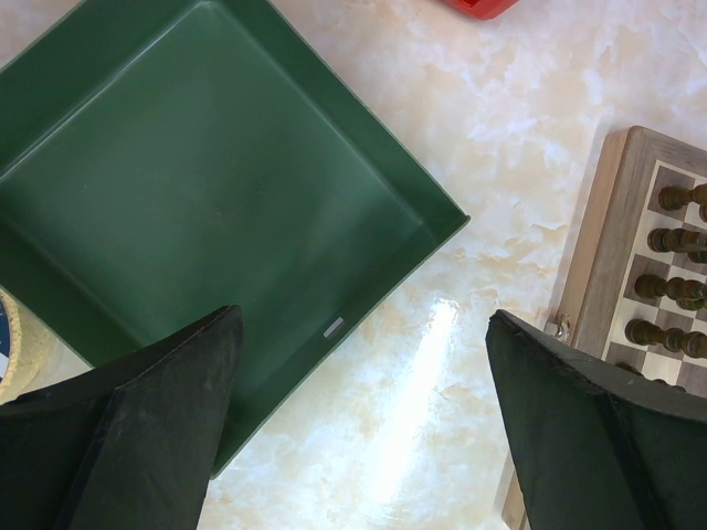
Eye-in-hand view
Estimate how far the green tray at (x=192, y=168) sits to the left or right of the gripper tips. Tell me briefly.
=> My estimate is 10.2 cm left.
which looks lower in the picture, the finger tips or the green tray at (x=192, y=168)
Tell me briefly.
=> In the picture, the finger tips appear lower than the green tray at (x=192, y=168).
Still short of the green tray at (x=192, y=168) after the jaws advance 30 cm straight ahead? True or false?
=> False
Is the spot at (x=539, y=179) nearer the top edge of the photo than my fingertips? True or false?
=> True.
